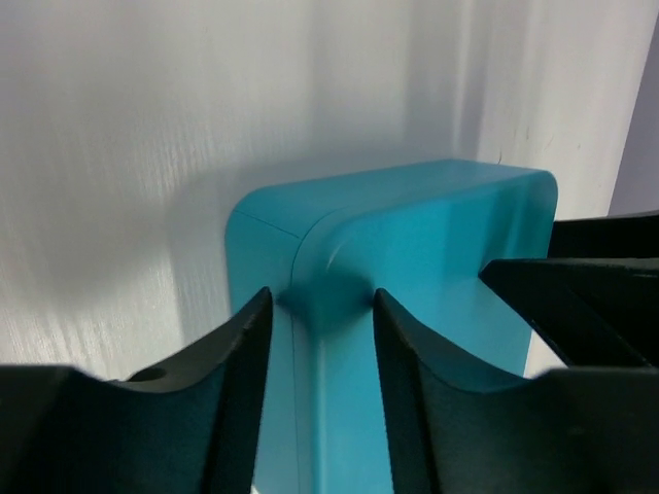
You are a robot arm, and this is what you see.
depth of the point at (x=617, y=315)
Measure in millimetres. 161 mm
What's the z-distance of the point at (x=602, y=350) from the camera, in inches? 6.6 in
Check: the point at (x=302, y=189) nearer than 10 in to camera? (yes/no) yes
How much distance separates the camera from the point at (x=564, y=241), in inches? 9.8 in
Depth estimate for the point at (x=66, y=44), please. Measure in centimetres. 12.4 cm
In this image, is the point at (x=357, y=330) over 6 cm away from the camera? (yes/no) yes
